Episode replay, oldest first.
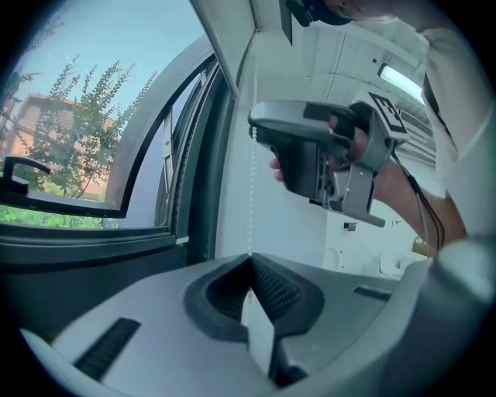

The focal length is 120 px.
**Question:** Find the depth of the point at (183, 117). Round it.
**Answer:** Approximately 28cm

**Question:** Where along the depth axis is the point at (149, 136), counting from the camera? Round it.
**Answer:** Approximately 25cm

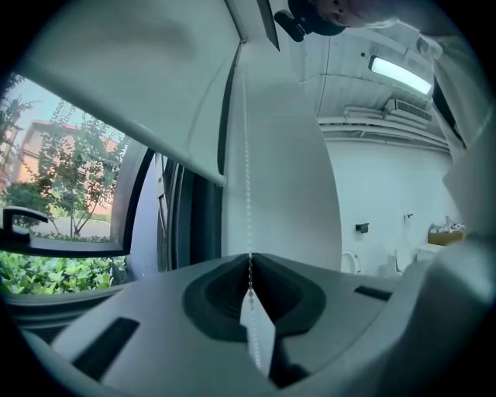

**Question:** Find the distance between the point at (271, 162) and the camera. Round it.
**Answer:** Approximately 23cm

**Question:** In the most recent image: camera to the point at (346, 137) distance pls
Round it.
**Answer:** Approximately 157cm

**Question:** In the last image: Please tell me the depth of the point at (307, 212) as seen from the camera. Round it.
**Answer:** Approximately 20cm

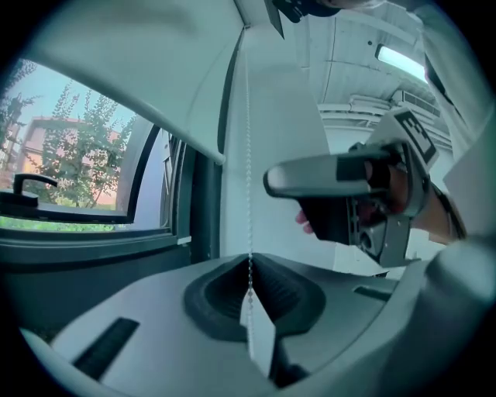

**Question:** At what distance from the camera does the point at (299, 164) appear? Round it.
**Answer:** Approximately 9cm

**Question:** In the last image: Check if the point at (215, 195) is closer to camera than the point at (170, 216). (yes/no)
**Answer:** No

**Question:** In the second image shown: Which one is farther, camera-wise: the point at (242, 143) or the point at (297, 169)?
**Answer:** The point at (242, 143)

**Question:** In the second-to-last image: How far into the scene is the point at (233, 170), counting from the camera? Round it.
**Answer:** Approximately 26cm

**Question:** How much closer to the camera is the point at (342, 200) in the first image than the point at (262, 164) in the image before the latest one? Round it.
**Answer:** 15cm

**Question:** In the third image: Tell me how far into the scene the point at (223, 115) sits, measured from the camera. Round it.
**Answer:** Approximately 26cm

